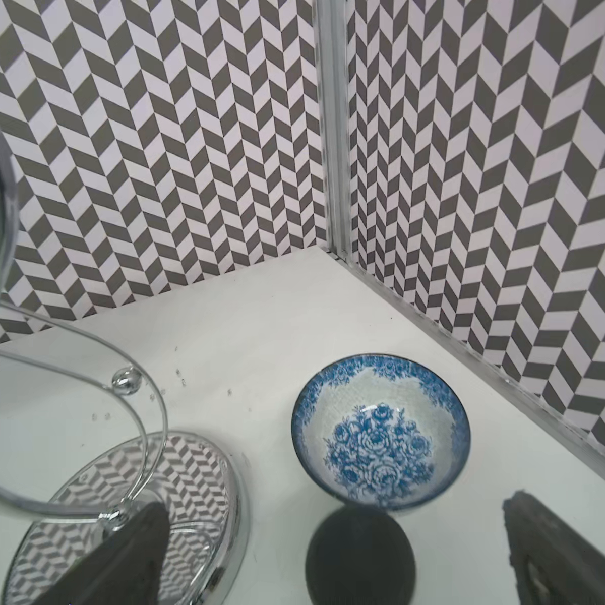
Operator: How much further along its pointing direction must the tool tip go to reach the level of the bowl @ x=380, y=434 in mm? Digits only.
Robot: 139
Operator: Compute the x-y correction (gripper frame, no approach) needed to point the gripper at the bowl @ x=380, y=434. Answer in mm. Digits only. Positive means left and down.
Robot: (-49, 112)
